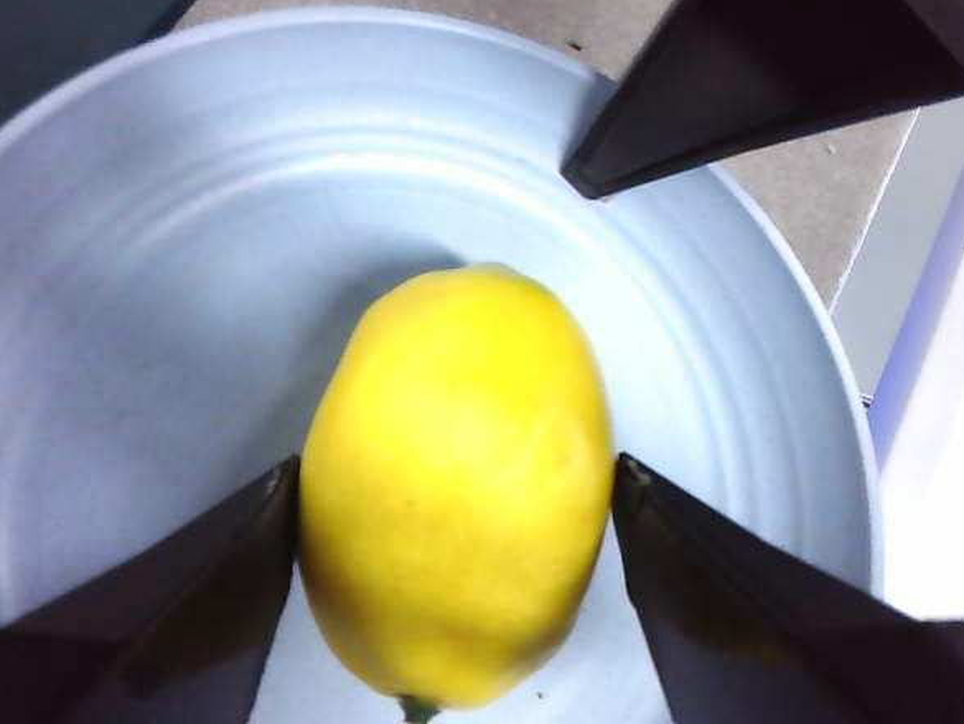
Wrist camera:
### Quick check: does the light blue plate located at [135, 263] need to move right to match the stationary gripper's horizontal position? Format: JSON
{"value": true}

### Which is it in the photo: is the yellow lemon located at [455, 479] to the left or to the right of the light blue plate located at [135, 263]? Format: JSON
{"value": "right"}

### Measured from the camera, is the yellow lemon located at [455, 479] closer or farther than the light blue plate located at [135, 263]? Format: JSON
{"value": "closer"}

